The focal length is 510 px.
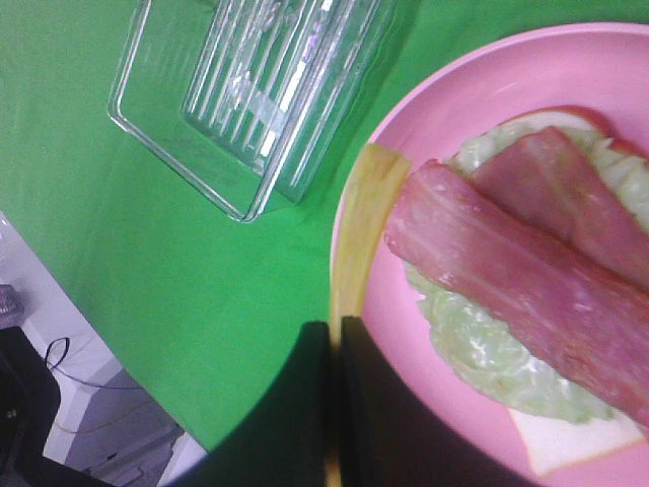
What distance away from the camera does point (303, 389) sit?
86 millimetres

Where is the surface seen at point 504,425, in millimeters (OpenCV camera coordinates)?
(81, 91, 231)

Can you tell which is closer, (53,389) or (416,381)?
(416,381)

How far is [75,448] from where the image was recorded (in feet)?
3.50

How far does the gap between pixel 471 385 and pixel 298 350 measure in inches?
5.73

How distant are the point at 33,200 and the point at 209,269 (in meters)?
0.23

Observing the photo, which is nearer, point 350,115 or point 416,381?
point 416,381

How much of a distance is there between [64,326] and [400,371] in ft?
3.01

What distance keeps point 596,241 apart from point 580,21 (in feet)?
0.31

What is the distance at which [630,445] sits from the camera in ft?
0.63

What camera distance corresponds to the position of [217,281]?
1.122 ft

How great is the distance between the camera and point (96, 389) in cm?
95.9

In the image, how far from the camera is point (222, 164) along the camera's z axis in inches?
12.31

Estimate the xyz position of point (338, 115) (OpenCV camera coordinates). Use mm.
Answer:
(7, -60, 278)

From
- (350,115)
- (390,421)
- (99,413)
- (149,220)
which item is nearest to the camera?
(390,421)

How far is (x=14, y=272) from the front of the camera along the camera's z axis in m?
1.07

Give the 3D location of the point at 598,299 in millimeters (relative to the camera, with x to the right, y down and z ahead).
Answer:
(99, 27, 185)

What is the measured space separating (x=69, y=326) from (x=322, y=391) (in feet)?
3.35

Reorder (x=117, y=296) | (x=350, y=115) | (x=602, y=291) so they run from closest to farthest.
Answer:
(x=602, y=291), (x=350, y=115), (x=117, y=296)

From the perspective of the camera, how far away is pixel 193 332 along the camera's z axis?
0.36 m

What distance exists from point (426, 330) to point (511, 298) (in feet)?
0.18

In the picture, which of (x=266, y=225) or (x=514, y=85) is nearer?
(x=514, y=85)

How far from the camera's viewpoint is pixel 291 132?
249mm
